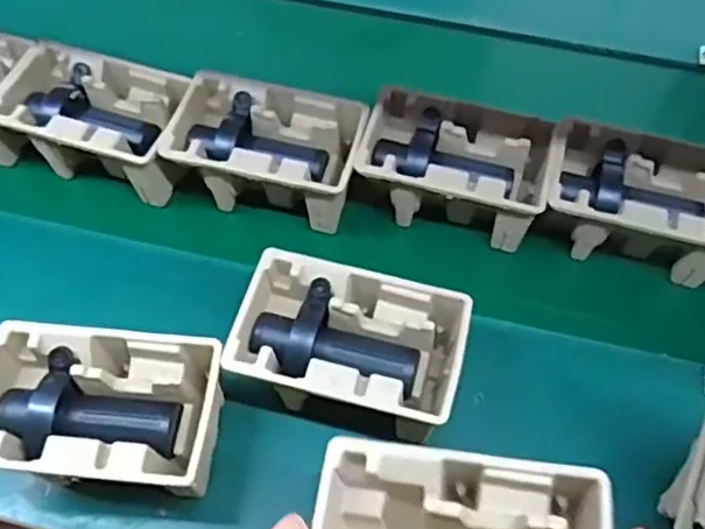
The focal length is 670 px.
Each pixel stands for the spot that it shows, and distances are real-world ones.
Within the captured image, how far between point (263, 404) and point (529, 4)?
97.7 cm

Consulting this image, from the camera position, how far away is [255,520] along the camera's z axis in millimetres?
671

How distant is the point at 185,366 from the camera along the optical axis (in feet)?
2.166

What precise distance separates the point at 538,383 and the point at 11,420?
1.811 ft

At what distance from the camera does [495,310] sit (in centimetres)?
90.9

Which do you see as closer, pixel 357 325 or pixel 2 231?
pixel 357 325

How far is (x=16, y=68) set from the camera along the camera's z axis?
0.870 m

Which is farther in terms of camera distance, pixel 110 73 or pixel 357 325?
pixel 110 73

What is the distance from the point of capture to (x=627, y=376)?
29.70 inches

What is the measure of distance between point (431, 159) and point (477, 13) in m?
0.675

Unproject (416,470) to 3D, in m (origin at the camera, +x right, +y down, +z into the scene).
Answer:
(0.052, 0.168, 0.536)

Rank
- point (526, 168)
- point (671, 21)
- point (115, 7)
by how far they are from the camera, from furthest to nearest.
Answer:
1. point (115, 7)
2. point (671, 21)
3. point (526, 168)

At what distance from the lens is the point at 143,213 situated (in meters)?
0.900

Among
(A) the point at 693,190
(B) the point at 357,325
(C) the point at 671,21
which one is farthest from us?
(C) the point at 671,21

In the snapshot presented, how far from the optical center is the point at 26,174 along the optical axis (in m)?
0.906

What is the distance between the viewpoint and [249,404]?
0.713m

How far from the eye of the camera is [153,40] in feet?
5.449

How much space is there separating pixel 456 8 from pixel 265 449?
101.5 centimetres

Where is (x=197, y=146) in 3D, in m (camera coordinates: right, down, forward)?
(-0.183, -0.139, 0.792)

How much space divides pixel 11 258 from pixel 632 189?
31.17 inches

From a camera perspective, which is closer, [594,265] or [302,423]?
[302,423]

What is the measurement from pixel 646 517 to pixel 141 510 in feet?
1.828

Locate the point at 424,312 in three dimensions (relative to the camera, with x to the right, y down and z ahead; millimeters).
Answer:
(76, 51, 695)
